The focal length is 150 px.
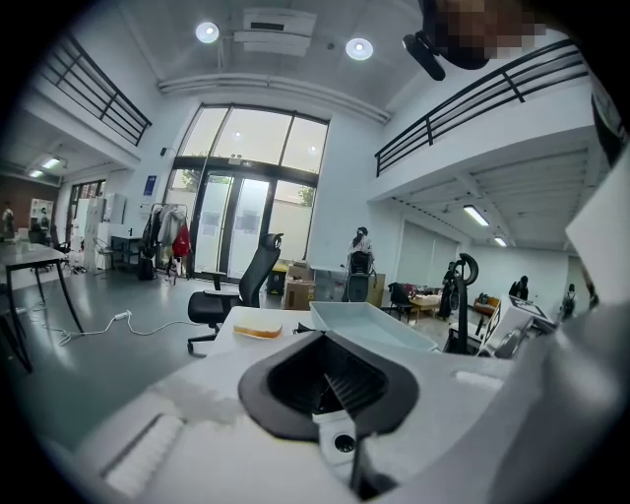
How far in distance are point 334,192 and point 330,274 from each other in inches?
65.23

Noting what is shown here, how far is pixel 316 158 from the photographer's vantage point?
9.881ft

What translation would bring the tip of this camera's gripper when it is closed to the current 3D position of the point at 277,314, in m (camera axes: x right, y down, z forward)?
(-0.171, 0.181, 0.440)

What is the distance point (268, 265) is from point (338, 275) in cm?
162.3

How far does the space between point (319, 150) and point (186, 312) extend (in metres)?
3.888

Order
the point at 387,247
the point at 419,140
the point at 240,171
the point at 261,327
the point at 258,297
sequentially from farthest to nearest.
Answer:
1. the point at 387,247
2. the point at 240,171
3. the point at 419,140
4. the point at 258,297
5. the point at 261,327

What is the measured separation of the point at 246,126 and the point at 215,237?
8.760ft

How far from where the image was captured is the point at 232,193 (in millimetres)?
2681

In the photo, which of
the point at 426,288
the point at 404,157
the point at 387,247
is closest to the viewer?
the point at 404,157

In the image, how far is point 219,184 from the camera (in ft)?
8.512

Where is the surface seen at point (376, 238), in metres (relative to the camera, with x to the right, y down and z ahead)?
(1.299, -0.367, 3.197)

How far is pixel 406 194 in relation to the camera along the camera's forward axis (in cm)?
277.0

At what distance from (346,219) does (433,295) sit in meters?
3.589

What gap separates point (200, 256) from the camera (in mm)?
2619

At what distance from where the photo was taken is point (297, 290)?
220.4 cm

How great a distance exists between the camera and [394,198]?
3138 mm

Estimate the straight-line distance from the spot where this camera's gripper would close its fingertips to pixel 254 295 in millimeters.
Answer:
1159

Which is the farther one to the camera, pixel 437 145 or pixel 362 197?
pixel 362 197

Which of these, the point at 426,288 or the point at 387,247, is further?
the point at 426,288

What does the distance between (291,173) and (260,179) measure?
0.673 meters

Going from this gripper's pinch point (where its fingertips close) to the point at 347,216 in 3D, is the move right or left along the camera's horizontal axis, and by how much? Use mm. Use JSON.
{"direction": "right", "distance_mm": 602}

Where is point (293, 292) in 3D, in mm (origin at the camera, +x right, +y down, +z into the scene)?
(-375, 575, 2194)

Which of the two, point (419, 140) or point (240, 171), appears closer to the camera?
point (419, 140)

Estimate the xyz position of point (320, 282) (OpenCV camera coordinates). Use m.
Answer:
(0.031, 0.466, 2.524)

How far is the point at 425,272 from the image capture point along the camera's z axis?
149.92 inches

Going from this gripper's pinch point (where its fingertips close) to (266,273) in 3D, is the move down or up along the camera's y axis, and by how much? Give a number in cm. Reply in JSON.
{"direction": "down", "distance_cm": 9.0}

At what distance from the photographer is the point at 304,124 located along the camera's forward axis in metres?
2.879
